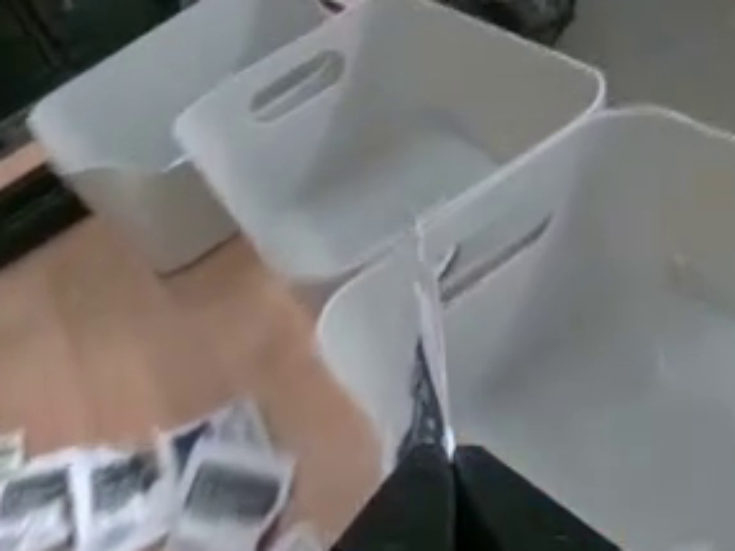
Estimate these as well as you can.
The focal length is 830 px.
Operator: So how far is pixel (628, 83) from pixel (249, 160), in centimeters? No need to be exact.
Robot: 175
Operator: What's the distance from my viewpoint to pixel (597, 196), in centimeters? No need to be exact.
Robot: 29
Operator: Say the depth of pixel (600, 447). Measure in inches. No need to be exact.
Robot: 11
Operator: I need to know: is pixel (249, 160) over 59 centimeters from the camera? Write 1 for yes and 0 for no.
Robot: 0
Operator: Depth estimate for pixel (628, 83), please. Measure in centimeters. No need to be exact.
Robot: 200
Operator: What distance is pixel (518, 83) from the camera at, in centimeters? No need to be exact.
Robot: 36
